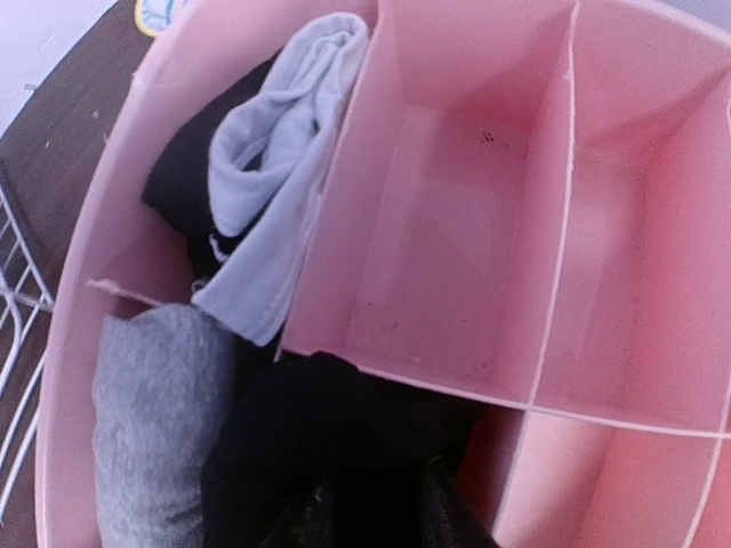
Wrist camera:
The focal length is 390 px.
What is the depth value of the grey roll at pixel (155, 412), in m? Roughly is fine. Roughly 0.08 m.
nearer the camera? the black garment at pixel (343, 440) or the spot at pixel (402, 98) I'd say the black garment at pixel (343, 440).
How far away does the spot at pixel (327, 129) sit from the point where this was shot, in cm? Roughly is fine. Roughly 9 cm.
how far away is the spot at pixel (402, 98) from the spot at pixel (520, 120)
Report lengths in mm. It comes to 51 mm.
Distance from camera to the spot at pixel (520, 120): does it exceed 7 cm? yes
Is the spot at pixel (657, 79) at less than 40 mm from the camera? no
